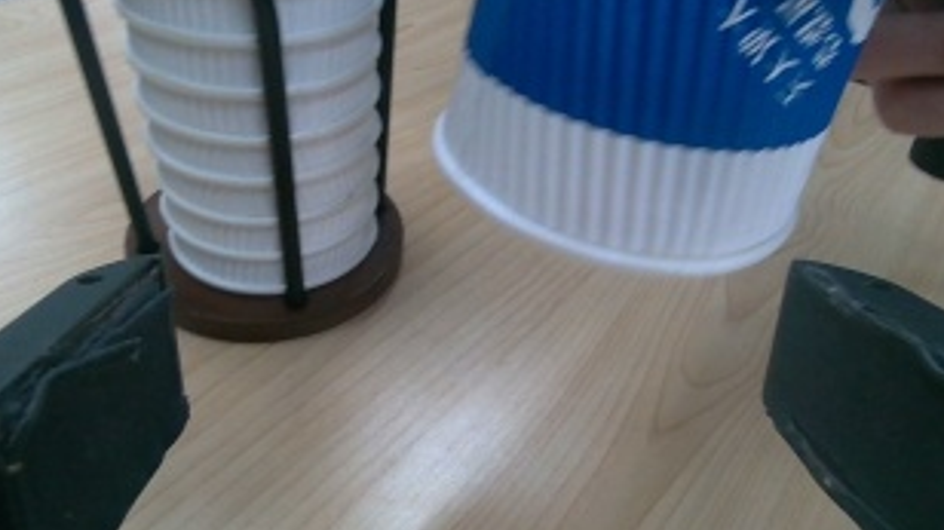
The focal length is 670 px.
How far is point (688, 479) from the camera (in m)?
0.204
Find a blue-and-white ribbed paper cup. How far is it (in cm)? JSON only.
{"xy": [632, 124], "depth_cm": 10.4}
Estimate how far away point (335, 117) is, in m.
0.204
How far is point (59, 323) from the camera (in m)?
0.075
